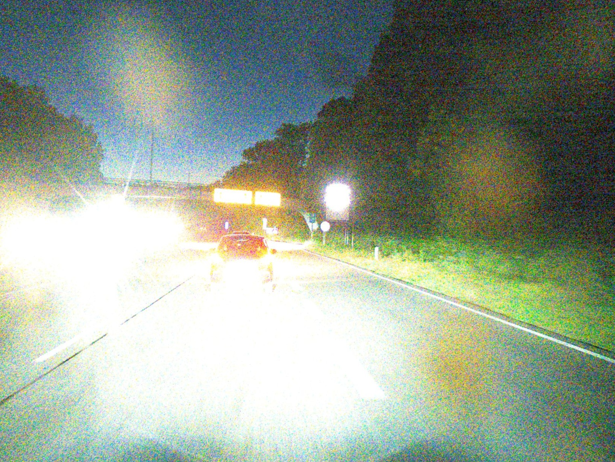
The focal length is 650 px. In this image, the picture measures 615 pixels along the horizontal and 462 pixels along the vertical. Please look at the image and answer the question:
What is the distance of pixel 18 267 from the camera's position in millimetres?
23408

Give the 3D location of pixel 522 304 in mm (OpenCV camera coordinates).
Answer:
(4317, 1404, 13295)

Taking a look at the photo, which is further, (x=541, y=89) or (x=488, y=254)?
(x=488, y=254)

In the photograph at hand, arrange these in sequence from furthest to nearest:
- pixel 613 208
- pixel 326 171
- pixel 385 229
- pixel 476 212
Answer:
1. pixel 326 171
2. pixel 385 229
3. pixel 476 212
4. pixel 613 208

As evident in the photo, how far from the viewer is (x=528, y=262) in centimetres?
1931

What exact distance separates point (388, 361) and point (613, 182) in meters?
10.4

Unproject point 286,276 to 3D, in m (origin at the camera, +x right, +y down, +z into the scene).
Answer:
(-0.80, 1.63, 24.47)

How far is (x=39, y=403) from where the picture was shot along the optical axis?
5.91 m

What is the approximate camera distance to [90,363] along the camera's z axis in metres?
7.75

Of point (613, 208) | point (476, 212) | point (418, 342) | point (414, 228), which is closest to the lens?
point (418, 342)

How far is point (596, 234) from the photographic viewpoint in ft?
53.9

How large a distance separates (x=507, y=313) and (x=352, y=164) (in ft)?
86.7

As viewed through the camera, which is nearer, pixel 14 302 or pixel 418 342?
pixel 418 342

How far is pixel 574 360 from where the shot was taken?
8.62 metres

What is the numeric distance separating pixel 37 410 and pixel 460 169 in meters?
23.1

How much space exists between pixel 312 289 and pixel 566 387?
489 inches

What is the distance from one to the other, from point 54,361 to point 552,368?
6.04 meters

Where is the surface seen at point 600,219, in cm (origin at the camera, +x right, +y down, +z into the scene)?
(737, -28, 1673)

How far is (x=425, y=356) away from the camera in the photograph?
8.70 m

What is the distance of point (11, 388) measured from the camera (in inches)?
255

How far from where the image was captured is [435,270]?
21640 mm

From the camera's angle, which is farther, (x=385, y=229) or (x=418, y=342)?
(x=385, y=229)

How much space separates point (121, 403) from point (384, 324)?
657 cm
